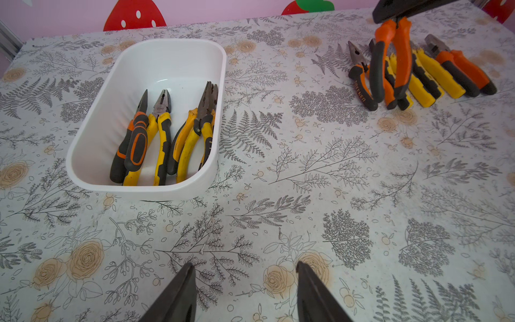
[INFO] left/right shift for the white plastic rectangular storage box at pixel (176, 65): left 12.7 cm
[INFO] gripper-frame up/down to the white plastic rectangular storage box at pixel (176, 65): up 9.4 cm
[INFO] the white plastic rectangular storage box at pixel (176, 65) depth value: 30.5 cm
